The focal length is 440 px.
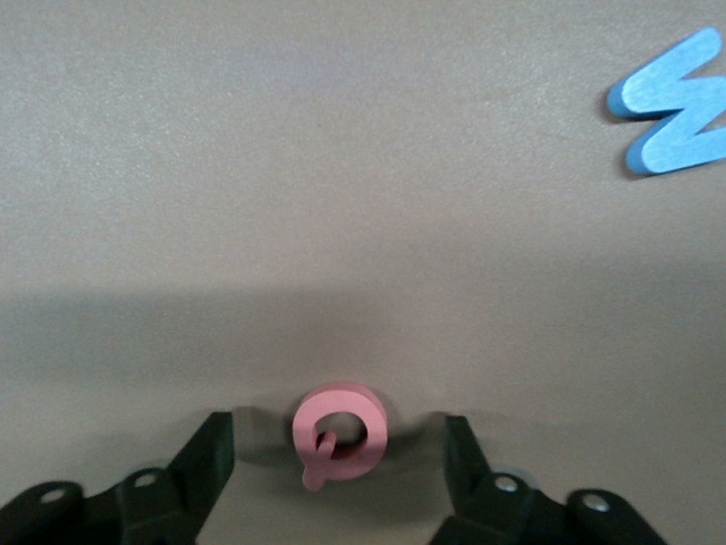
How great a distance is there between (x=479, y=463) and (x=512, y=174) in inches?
3.45

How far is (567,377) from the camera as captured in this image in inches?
5.88

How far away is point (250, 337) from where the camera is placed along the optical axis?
0.489 ft

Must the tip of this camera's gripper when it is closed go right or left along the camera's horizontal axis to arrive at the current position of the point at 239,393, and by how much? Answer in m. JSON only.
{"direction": "left", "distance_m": 0.034}

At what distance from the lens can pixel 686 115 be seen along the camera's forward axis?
0.130 metres

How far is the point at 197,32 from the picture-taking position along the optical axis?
13.4 centimetres

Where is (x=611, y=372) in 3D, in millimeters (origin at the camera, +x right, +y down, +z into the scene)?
(84, 33, 149)

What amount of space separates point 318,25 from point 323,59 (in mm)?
10

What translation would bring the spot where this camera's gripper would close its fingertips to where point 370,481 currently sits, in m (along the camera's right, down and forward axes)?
(0.012, 0.011, -0.008)

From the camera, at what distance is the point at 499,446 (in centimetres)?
15.3

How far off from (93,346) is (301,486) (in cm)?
8.7

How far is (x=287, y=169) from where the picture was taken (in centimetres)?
14.0

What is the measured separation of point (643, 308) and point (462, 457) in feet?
0.260

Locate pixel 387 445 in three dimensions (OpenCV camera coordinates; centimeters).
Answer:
(0.7, 5.9, 15.4)

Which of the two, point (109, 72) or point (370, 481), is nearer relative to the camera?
point (109, 72)

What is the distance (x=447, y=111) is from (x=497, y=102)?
16 mm

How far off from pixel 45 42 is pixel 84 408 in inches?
4.73

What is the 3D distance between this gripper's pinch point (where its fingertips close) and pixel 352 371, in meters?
0.034

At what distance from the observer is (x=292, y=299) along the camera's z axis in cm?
14.7

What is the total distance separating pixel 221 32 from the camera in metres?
0.134

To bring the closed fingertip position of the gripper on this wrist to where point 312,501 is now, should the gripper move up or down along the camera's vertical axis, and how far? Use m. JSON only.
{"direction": "down", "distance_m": 0.019}

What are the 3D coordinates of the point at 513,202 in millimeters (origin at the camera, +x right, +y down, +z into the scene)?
(47, -24, 141)

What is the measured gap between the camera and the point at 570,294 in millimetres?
145
